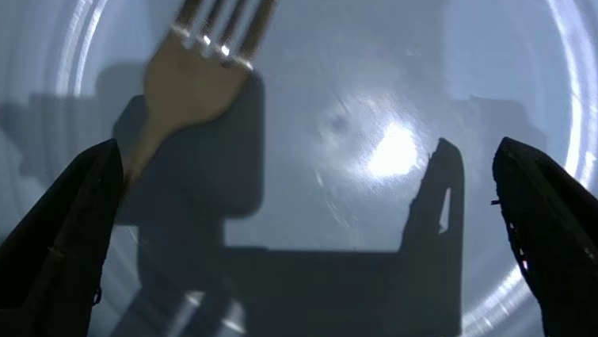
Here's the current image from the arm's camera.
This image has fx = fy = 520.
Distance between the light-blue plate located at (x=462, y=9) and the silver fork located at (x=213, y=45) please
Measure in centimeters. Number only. 7.3
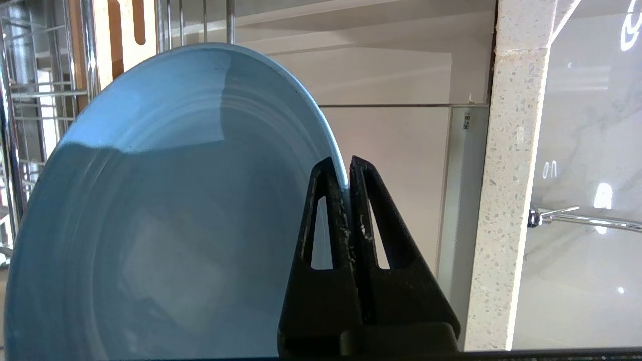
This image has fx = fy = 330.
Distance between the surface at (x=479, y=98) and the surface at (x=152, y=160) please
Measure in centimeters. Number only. 28.3
